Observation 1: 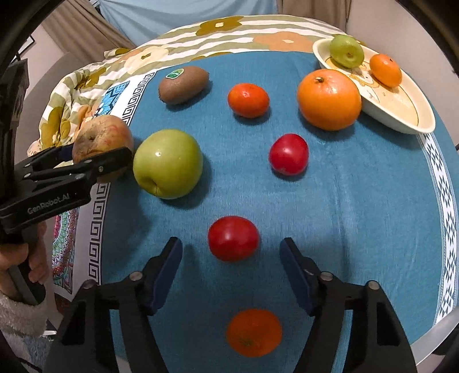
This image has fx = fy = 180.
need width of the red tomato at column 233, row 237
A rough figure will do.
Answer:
3 centimetres.
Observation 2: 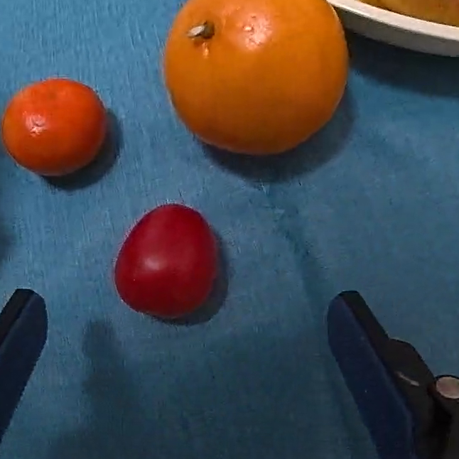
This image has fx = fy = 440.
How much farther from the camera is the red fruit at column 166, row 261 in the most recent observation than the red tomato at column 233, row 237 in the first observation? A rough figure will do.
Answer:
2 centimetres.
